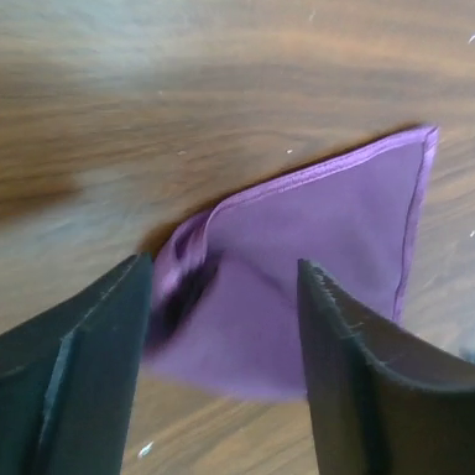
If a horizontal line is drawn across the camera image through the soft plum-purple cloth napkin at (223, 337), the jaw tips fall above it.
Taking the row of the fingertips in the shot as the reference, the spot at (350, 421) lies below it.
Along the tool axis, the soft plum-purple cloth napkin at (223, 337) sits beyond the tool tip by 0.01 metres.
